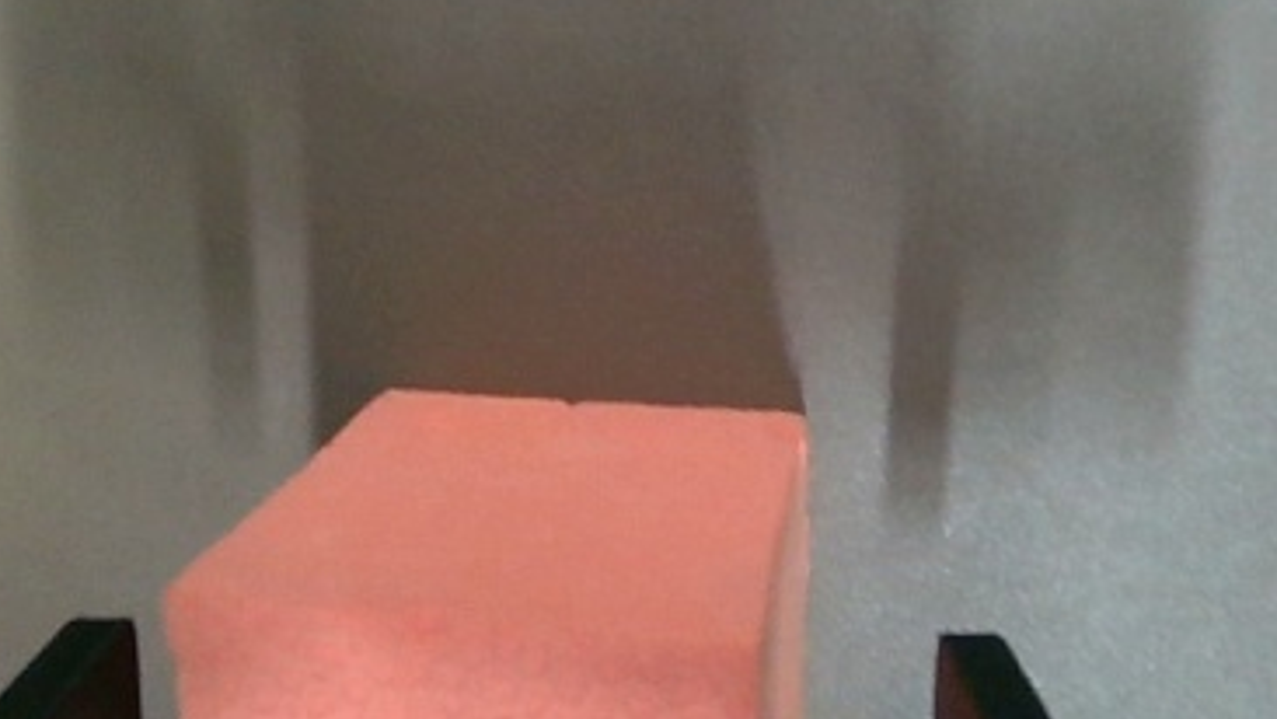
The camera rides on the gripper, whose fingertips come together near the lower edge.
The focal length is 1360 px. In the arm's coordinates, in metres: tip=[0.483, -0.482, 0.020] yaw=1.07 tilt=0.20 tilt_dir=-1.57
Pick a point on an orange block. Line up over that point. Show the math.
Orange block: pixel (493, 699)
Where the gripper would land: (540, 700)
Error right in the image ≈ 0.007 m, after correcting for the viewing angle (in raw pixels, the point is left of the landing spot)
Error up in the image ≈ 0.025 m
Image right, in the arm's axes = (cos(yaw), sin(yaw)) = (cos(1.07), sin(1.07)) = (0.480, 0.877)
Image up, in the arm's axes = (-sin(yaw), cos(yaw)) = (-0.877, 0.480)
Move = error right × image right + error up × image up = 0.007 × (0.480, 0.877) + 0.025 × (-0.877, 0.480) = (-0.019, 0.018) m
Target = tip + move = (0.483, -0.482) + (-0.019, 0.018) = (0.464, -0.464) m
Distance to move = √((-0.019)² + 0.018²) = 0.026 m
Lined up before the move (within 0.02 m)? 0.026 ≥ 0.02, so no
